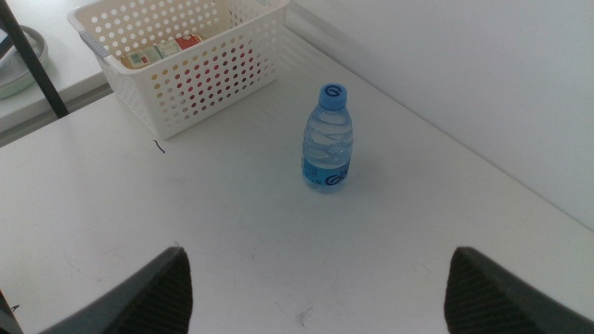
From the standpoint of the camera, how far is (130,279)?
0.095 metres

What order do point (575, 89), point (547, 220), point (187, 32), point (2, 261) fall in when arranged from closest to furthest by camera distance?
point (575, 89), point (2, 261), point (547, 220), point (187, 32)

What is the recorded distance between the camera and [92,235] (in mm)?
546

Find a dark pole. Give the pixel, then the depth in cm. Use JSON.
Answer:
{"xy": [33, 69], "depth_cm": 59.9}

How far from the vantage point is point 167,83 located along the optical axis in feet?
1.842

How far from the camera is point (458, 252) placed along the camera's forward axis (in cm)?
11.1

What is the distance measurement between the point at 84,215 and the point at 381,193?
0.408 metres

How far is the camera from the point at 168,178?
604 millimetres

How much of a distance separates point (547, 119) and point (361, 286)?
1.034 feet

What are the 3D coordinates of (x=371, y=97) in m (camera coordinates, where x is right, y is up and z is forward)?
(0.130, 0.120, 0.732)

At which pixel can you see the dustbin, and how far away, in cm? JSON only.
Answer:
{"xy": [200, 88], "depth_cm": 61.9}

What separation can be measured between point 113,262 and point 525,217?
1.816 feet

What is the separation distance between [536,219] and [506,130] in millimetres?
131

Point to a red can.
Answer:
[190, 42]

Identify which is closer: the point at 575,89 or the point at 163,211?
the point at 575,89

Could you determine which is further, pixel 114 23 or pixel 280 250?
pixel 114 23

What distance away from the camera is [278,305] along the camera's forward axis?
0.497 meters

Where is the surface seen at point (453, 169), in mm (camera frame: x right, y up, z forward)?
(237, -4, 639)

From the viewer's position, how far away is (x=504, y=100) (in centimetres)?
56.5

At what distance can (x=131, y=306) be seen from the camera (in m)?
0.084

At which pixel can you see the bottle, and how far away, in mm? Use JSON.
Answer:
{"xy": [327, 139], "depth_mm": 504}
